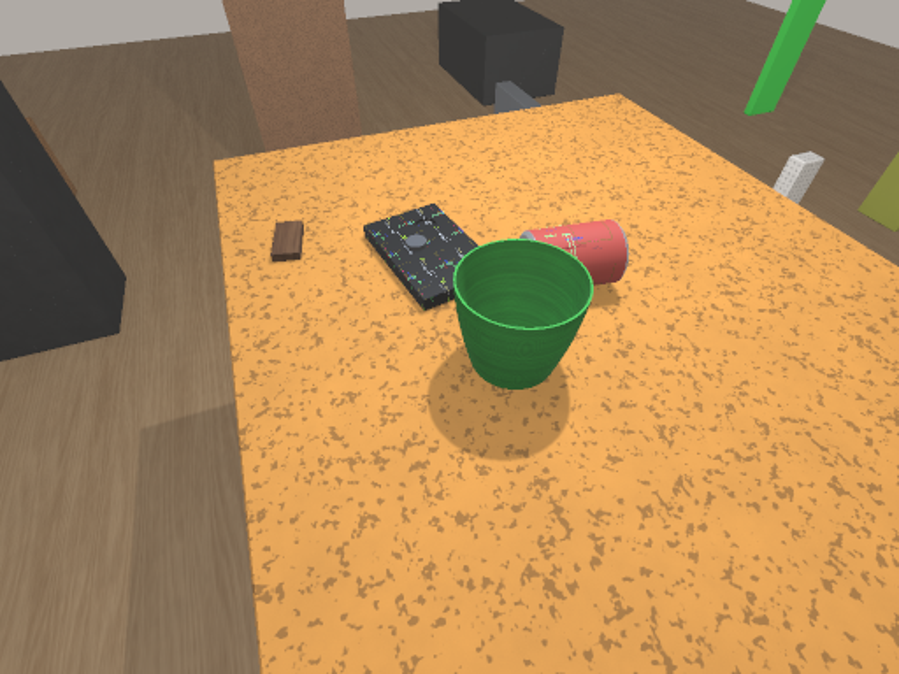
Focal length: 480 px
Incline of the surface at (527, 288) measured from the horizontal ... 79 degrees
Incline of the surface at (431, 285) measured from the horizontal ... 1 degree
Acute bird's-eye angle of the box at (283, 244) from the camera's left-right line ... 82 degrees
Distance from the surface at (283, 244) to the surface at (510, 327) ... 36.7 cm
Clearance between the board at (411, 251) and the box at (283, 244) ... 8.3 cm
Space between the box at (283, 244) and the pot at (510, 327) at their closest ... 25.2 cm
